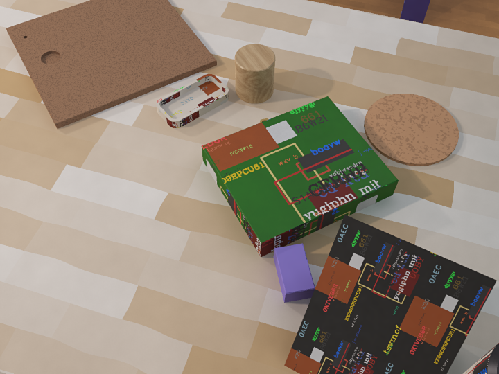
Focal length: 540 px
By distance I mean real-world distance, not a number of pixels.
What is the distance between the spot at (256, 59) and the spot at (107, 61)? 18.6 cm
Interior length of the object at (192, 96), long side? 7.2 cm
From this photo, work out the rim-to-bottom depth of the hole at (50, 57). 0.4 cm
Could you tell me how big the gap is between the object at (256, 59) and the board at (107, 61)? 3.9 cm
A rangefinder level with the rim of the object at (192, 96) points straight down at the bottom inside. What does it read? 0.8 cm
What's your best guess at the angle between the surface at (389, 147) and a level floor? 0 deg
